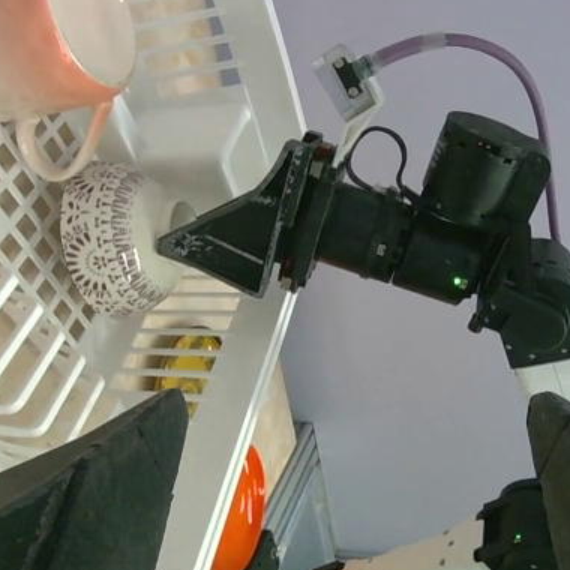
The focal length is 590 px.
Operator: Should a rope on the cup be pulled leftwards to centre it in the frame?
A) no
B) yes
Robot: A)
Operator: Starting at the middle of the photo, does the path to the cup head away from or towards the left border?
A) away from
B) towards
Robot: B)
